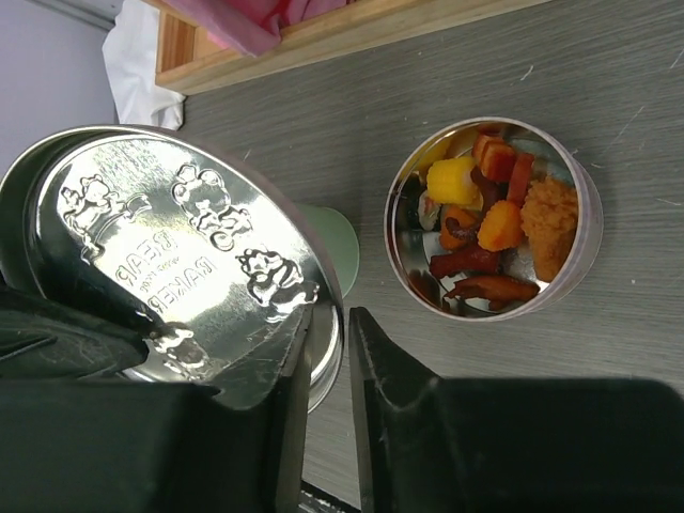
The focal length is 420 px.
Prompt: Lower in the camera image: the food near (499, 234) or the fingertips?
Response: The fingertips are lower in the camera image.

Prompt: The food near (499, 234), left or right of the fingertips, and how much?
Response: About 4.4 in right.

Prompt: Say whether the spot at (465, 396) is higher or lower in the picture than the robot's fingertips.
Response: The spot at (465, 396) is lower in the picture.

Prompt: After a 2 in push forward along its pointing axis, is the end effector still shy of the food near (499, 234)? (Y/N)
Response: Y

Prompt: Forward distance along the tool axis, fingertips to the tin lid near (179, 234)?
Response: Roughly 1.0 in.

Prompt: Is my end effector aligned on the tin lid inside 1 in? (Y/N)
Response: N

